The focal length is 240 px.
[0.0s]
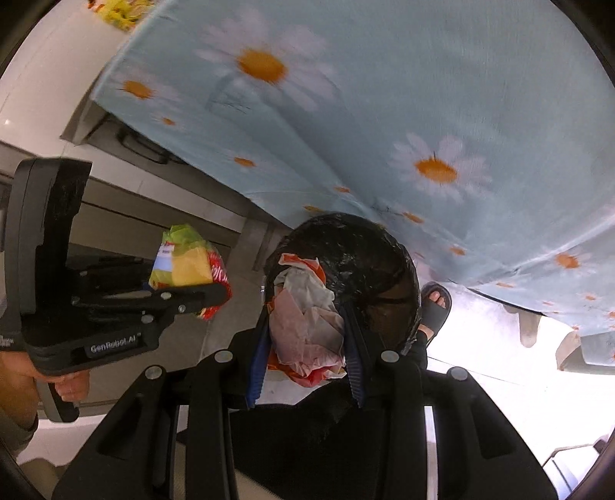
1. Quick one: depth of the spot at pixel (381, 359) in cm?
7.2 cm
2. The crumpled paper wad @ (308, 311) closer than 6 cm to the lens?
nope
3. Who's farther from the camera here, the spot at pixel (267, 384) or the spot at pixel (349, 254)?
the spot at pixel (267, 384)
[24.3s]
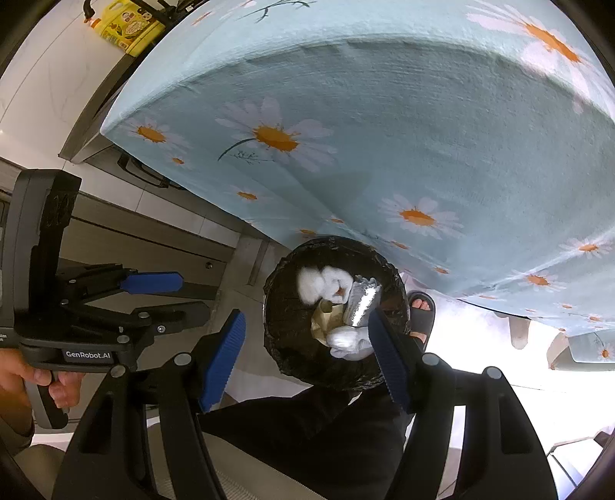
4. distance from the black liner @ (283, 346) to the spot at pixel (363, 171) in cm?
35.4 cm
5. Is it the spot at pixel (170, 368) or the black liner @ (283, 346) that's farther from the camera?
the black liner @ (283, 346)
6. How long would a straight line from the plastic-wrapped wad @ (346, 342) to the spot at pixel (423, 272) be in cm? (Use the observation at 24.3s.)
18.5 cm
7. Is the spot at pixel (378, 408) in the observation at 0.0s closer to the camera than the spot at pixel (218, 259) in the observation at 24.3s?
yep
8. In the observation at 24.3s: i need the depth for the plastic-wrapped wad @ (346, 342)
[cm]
39.7 cm
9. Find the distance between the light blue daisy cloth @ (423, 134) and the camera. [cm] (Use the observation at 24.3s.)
6.4 cm
